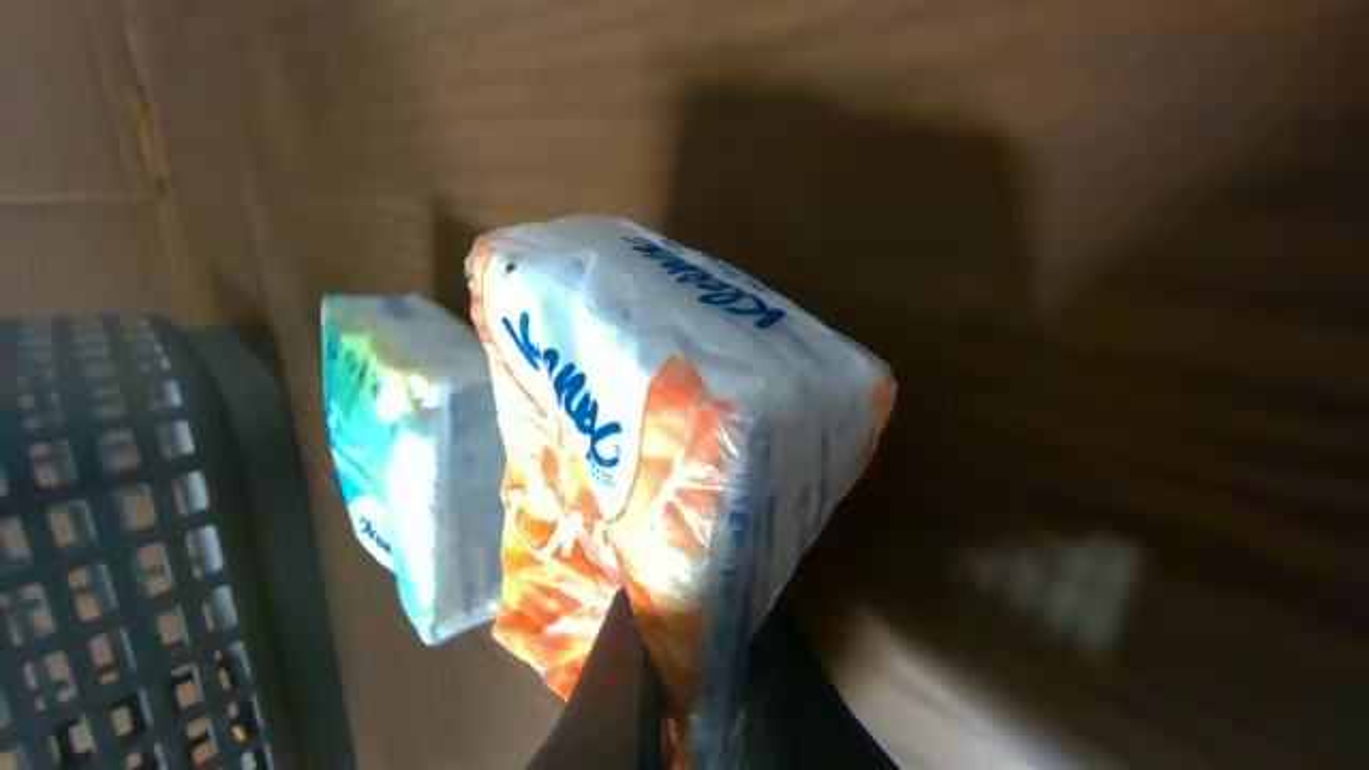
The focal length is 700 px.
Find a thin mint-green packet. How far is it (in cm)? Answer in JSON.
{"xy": [416, 441], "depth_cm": 14.4}
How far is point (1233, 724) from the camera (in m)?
0.07
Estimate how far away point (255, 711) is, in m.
0.40
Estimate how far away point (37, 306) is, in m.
0.60
